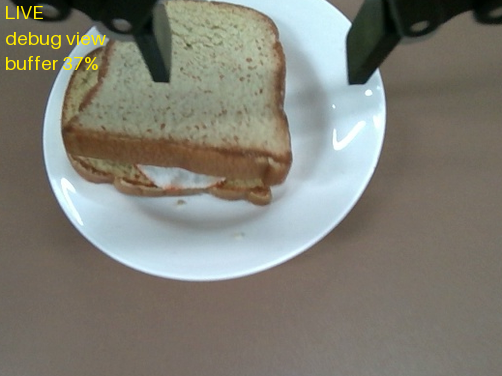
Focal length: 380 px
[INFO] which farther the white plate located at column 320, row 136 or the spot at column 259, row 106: The white plate located at column 320, row 136.
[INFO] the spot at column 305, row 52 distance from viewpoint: 10.4 inches.
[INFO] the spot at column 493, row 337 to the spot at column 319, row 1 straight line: 9.3 inches.
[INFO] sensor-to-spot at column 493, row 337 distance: 8.8 inches.
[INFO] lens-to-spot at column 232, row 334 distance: 9.2 inches.
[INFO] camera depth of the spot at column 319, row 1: 10.0 inches.
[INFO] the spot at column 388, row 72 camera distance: 11.2 inches.
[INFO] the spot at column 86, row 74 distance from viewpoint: 9.4 inches.
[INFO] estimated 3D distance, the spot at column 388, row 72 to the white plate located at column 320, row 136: 3.1 inches.
